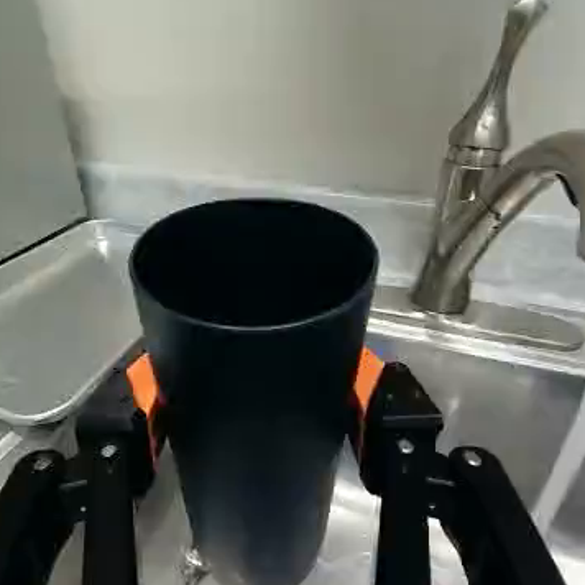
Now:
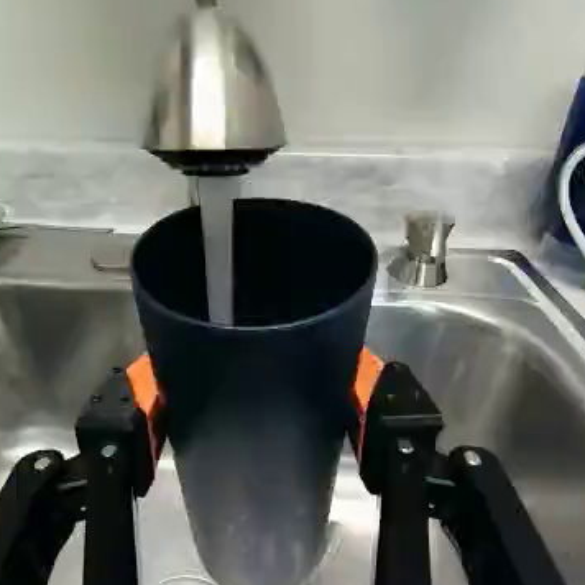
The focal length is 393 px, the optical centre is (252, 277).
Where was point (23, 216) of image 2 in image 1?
hidden
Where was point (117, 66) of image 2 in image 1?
[357, 123]
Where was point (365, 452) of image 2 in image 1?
on the gripper
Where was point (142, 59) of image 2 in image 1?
[382, 119]
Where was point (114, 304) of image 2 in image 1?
hidden
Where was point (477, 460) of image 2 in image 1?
on the gripper
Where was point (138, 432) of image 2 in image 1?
on the gripper
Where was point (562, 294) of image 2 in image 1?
out of view
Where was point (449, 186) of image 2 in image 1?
out of view
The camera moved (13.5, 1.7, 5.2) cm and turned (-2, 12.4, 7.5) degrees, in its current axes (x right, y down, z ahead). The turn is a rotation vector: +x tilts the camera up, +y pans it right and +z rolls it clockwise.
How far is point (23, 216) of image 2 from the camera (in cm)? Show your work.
Same point in image 1: hidden, so can't triangulate
Estimated depth ≈ 48.0 cm
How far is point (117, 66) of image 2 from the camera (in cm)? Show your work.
Same point in image 1: (357, 123)
Lens distortion: small
With the camera's turn undone = (357, 123) rotated by (2, -12.4, -7.5) degrees = (249, 105)
Parallax in x = 249 - 117 = 132 px
Pixels from centre = 249 - 252 = -3 px
Depth = (focal length · move right - pixels from centre · move ahead) / parallax = (393 · 13.5 - (-3) · 5.2) / 132 = (5305.5 - (-15.6)) / 132 = 5321.1 / 132 = 40.3 cm
